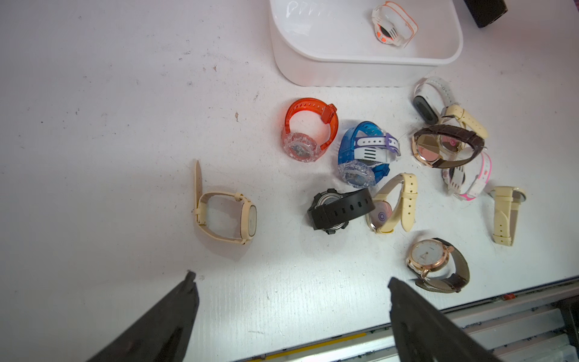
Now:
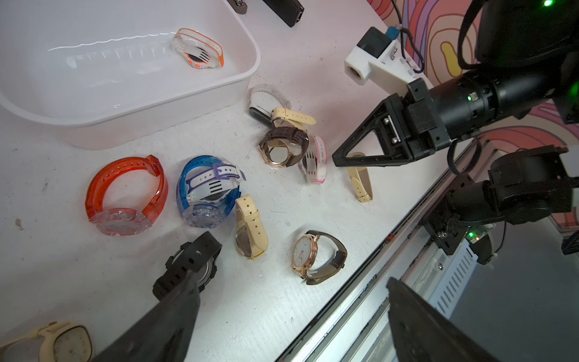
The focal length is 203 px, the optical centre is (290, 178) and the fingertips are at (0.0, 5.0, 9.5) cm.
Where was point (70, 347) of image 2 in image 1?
[251, 218]
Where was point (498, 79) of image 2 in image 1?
out of view
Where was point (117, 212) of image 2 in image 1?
[304, 138]
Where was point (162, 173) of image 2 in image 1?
[336, 123]
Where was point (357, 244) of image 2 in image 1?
[475, 280]
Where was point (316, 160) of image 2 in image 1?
[464, 175]
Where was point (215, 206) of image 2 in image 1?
[369, 170]
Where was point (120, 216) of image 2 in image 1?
[307, 142]
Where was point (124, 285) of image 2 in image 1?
[281, 195]
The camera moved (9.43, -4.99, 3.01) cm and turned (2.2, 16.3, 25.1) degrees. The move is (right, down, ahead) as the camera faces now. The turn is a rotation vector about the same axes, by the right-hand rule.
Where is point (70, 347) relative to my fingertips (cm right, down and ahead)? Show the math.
In image 1: (251, 218)
Lens distortion: small
With the camera's turn undone = (251, 218) rotated by (-2.2, -16.3, -25.1) degrees = (213, 257)
Shift in x = 213 - 70 = 143 px
Pixels from centre = 213 - 290 = -77 px
Depth = (focal length * move right - pixels from centre * move ahead) / shift = (203 * 9.43 - (-77) * 3.01) / 143 = (1914.29 - (-231.77)) / 143 = 2146.06 / 143 = 15.0 cm
Right of the camera: about -16.4 cm
Down from the camera: about 11.8 cm
Offset = (right, down, depth) - fingertips = (-16.4, 11.8, 15.0) - (0.0, 5.0, 9.5) = (-16.4, 6.8, 5.5) cm
Between the fingers? no
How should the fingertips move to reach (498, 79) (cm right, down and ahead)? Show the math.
In image 1: out of view, so can't triangulate
Depth: about 18.7 cm
Right of the camera: about 19.3 cm
Down from the camera: about -8.6 cm
Offset = (right, down, depth) - fingertips = (19.3, -8.6, 18.7) - (0.0, 5.0, 9.5) = (19.3, -13.6, 9.2) cm
Between the fingers? no
